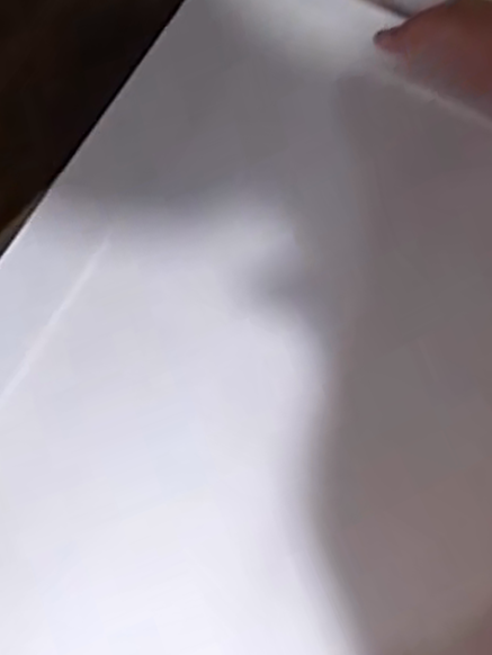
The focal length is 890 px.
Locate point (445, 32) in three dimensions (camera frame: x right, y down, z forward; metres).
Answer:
(0.147, -0.218, 0.653)

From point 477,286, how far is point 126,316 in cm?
25.1

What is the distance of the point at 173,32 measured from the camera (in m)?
0.665

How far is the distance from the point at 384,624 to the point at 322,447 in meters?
0.120

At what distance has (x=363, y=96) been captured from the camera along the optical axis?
65.0 centimetres

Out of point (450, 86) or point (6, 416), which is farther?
point (450, 86)

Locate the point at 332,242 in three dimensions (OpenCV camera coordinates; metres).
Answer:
(0.062, -0.060, 0.631)

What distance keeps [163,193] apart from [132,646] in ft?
0.966

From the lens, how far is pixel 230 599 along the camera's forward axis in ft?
1.786

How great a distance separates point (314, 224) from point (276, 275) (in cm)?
4.6

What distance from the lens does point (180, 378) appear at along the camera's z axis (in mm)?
599

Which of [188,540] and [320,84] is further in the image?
[320,84]

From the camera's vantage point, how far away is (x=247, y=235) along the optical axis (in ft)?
2.039

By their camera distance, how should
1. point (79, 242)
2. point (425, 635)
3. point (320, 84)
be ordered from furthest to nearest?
point (320, 84) > point (79, 242) > point (425, 635)

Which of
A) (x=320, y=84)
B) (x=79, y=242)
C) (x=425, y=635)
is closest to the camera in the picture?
(x=425, y=635)

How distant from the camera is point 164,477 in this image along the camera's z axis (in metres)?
0.579

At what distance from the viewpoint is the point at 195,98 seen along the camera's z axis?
2.118 feet

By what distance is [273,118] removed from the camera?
64.8 centimetres

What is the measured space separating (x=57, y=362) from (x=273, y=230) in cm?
17.4

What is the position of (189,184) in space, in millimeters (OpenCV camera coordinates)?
(-39, -100, 622)

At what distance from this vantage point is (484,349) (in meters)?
0.629

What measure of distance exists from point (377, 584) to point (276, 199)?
267 millimetres

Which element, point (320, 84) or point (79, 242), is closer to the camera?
point (79, 242)
